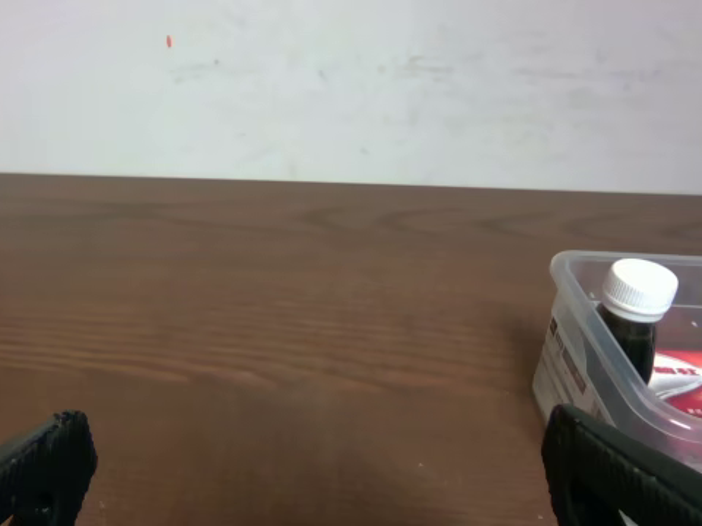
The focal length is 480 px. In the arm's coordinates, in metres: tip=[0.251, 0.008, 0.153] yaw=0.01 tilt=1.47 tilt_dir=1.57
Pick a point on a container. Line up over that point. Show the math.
Container: pixel (575, 336)
Where the gripper would land: below the picture
Error right in the picture ≈ 0.148 m
Error up in the picture ≈ 0.134 m
Picture right, in the arm's axes = (cos(yaw), sin(yaw)) = (cos(0.01), sin(0.01)) = (1.000, 0.010)
Picture up, in the arm's axes = (-sin(yaw), cos(yaw)) = (-0.010, 1.000)
Move = error right × picture right + error up × picture up = 0.148 × (1.000, 0.010) + 0.134 × (-0.010, 1.000) = (0.147, 0.135) m
New position = tip + move = (0.251, 0.008) + (0.147, 0.135) = (0.398, 0.143) m
Length of the move = √(0.147² + 0.135²) = 0.200 m
Already lined up (within 0.02 m)? 0.200 ≥ 0.02, so no
